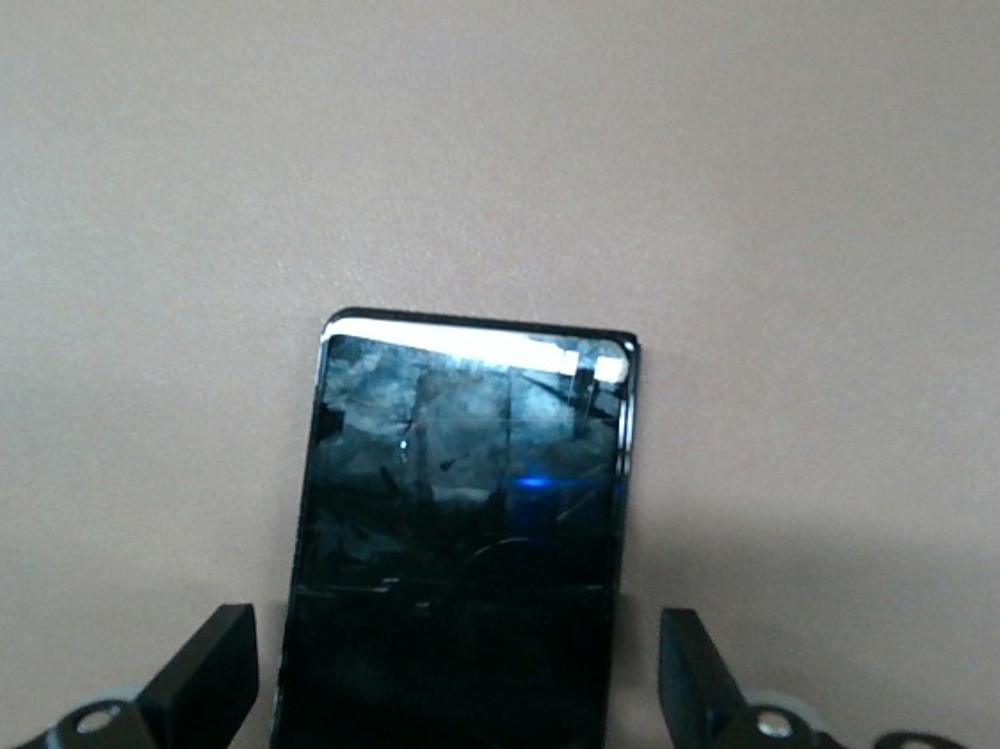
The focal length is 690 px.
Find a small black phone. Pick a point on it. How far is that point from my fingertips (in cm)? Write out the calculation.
Where the fingertips would meet: at (464, 625), depth ~ 16.4 cm
Small black phone: at (456, 575), depth ~ 15.1 cm
Ahead = object depth - fingertip depth = 15.1 - 16.4 = -1.3 cm
Right of the fingertips ~ -0.1 cm
Down from the fingertips ~ -1.6 cm
Distance = sqrt(ahead**2 + right**2 + down**2) = sqrt((-1.3)**2 + (-0.1)**2 + (-1.6)**2) = 2.1 cm
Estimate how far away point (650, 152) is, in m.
0.166
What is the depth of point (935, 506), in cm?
15.6
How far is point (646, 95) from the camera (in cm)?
16.7
